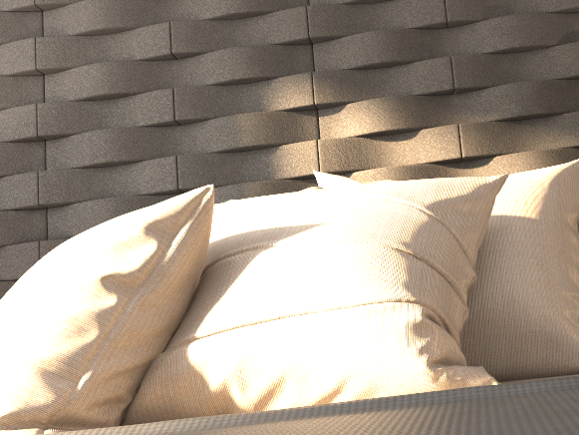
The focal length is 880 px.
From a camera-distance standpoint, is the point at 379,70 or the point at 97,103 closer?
the point at 379,70

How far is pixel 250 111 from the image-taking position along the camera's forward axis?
257cm

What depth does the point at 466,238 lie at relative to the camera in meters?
1.52

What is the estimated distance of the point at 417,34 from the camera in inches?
97.6

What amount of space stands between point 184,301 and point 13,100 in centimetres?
147

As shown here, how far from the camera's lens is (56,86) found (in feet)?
8.88

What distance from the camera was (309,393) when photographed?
1347mm

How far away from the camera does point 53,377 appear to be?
134cm

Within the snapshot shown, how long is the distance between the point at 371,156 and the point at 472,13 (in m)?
0.50

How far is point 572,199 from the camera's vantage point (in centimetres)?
181

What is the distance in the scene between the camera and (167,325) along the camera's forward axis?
1453 millimetres

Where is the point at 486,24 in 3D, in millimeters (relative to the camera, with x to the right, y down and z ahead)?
(558, -550, 2430)

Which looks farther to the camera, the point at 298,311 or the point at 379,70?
the point at 379,70

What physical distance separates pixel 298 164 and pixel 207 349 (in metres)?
1.16

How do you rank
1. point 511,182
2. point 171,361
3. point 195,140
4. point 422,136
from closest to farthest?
1. point 171,361
2. point 511,182
3. point 422,136
4. point 195,140

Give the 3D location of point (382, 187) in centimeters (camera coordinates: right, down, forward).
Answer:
(17, -5, 157)

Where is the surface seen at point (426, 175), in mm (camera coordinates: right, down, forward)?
(377, -117, 2413)

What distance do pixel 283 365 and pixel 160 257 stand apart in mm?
263

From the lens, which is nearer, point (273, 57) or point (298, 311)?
point (298, 311)

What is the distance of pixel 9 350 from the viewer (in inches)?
54.0

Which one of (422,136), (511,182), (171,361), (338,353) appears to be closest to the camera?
(338,353)

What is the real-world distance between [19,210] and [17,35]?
0.52 m

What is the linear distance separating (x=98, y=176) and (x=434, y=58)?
1020 mm
